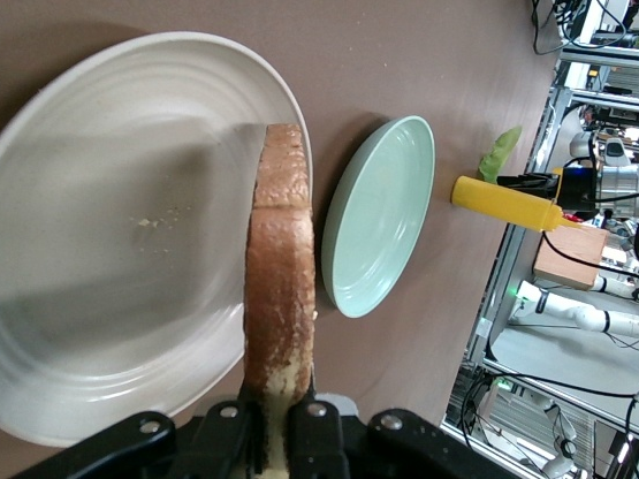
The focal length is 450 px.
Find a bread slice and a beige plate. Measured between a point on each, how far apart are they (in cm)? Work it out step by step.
Bread slice: pixel (280, 272), depth: about 11.6 cm
Beige plate: pixel (75, 214), depth: about 18.8 cm
Gap in the image plane: about 9.2 cm
Depth gap = 18.8 - 11.6 = 7.2 cm
Total distance = sqrt(gap in the image plane^2 + depth gap^2) = sqrt(9.2^2 + 7.2^2) = 11.7 cm
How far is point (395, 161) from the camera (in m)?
0.441
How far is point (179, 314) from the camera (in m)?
0.257
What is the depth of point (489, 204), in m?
0.660
